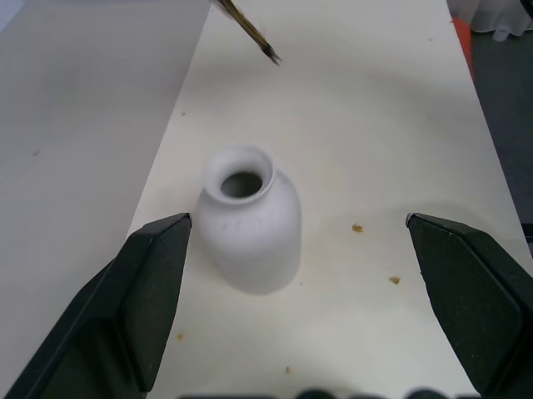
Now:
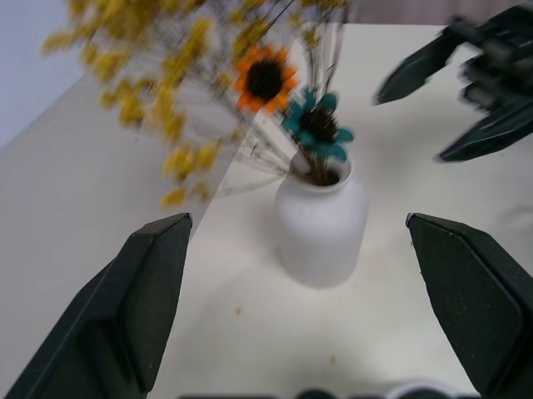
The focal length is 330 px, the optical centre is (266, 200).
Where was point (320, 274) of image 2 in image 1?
[261, 283]
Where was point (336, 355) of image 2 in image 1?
[291, 363]
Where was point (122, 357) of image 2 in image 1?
on the gripper
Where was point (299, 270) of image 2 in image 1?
[239, 282]
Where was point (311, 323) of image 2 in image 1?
[260, 334]
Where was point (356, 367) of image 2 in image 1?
[312, 373]
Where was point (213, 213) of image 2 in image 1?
hidden
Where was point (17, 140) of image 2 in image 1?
out of view
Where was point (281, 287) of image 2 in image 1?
[225, 300]
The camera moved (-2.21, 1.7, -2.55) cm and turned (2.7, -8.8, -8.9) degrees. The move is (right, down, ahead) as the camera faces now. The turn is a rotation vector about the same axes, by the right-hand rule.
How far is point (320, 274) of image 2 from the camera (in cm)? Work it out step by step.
Same point in image 1: (261, 283)
Lens distortion: small
Without the rotation = (261, 283) rotated by (-2.7, 8.8, 8.9) degrees = (298, 302)
Shift in y = 302 - 274 = 28 px
Pixels from centre = 302 - 200 = 102 px
Depth = (focal length × move down - pixels from centre × move ahead) / shift = (330 × 1.7 - 102 × (-2.55)) / 28 = (561 - (-260.1)) / 28 = 821.1 / 28 = 29.3 cm
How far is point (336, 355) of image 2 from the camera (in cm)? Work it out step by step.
Same point in image 1: (291, 363)
Lens distortion: small
Without the rotation = (291, 363) rotated by (-2.7, 8.8, 8.9) degrees = (316, 392)
Shift in y = 392 - 355 = 37 px
Pixels from centre = 392 - 200 = 192 px
Depth = (focal length × move down - pixels from centre × move ahead) / shift = (330 × 1.7 - 192 × (-2.55)) / 37 = (561 - (-489.6)) / 37 = 1050.6 / 37 = 28.4 cm
